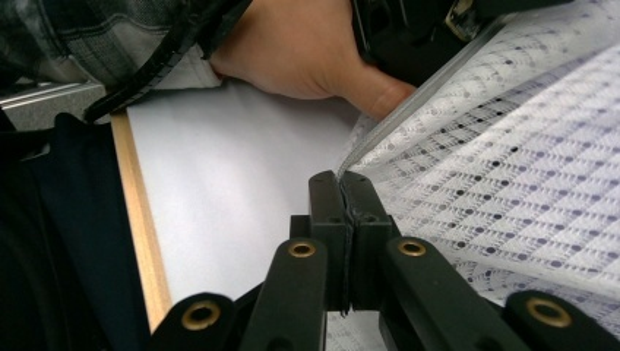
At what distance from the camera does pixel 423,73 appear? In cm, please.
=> 12.9
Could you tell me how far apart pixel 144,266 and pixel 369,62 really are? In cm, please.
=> 14.6
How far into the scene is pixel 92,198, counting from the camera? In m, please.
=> 0.226
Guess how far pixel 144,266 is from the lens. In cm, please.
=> 16.0
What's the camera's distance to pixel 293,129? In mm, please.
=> 202
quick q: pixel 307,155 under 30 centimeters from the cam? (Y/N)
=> Y
